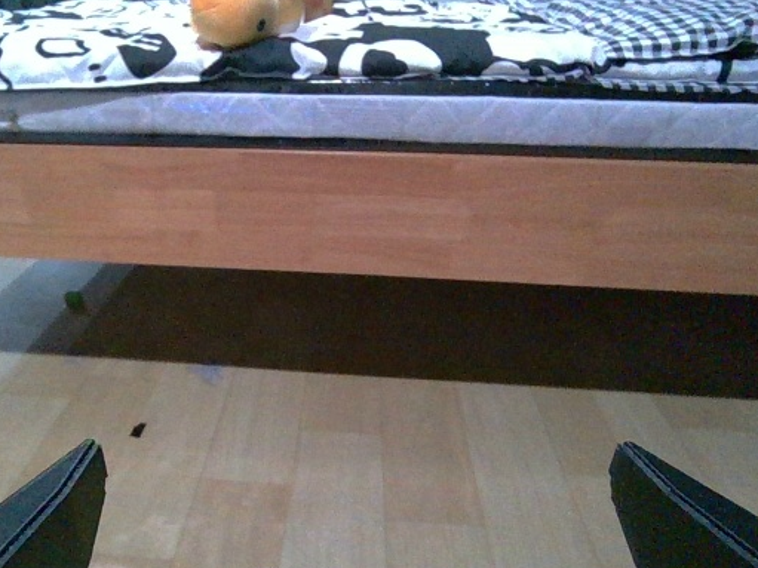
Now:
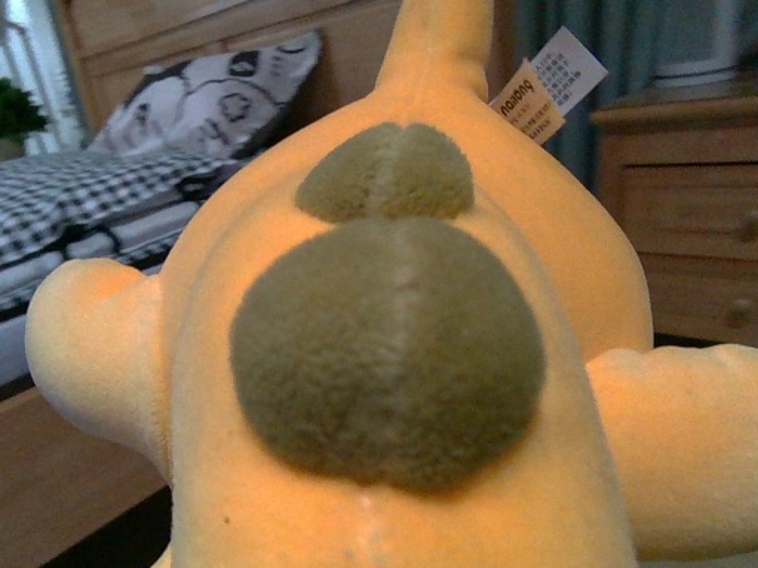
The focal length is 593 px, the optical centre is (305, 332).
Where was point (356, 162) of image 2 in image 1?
moved
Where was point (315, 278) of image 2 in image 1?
out of view
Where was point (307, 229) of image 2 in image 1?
out of view
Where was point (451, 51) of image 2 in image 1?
out of view
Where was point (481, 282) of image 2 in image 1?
out of view
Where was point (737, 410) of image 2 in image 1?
out of view
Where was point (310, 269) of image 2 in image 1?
out of view
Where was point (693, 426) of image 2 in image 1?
out of view
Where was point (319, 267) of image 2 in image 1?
out of view
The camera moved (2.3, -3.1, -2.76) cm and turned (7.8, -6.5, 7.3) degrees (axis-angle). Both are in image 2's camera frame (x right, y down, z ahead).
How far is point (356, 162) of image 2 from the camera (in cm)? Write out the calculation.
Same point in image 1: it moved, so can't triangulate
Depth by eye ≈ 7.1 cm
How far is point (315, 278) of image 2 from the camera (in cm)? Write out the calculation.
Same point in image 1: out of view, so can't triangulate
Depth by eye ≈ 6.3 cm
